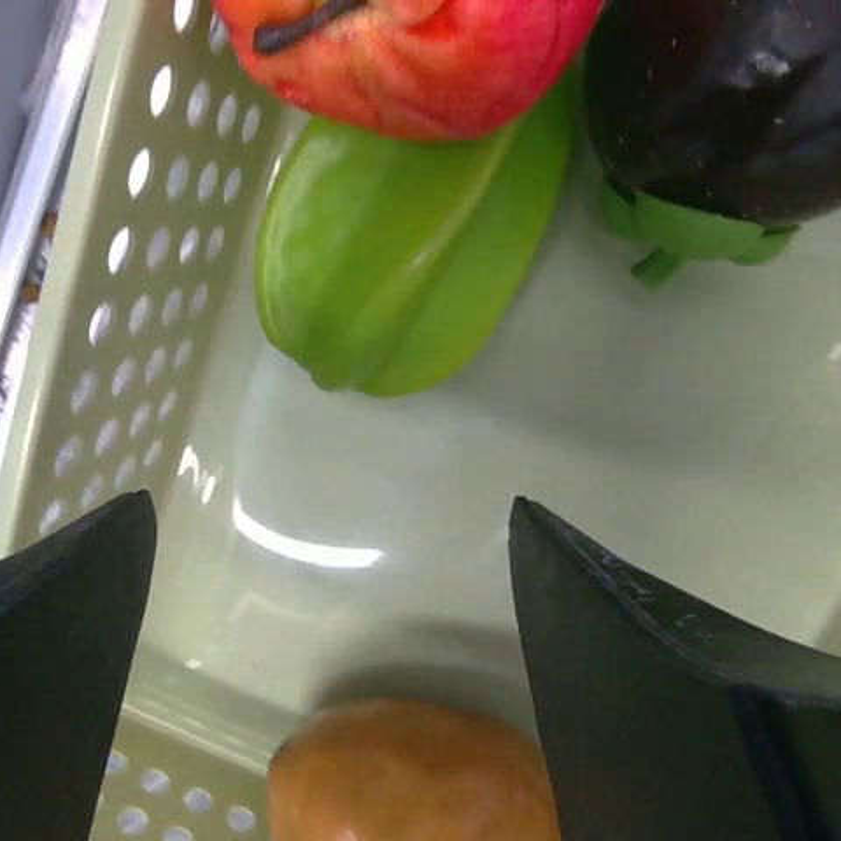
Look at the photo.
Gripper needs to go left or right to reach the orange-brown toy fruit at x=398, y=770? right
For alignment with the red apple, is a rightward move of the end effector required? yes
Would a 63 mm advance of the TCP along its approach vector fall short of the red apple? no
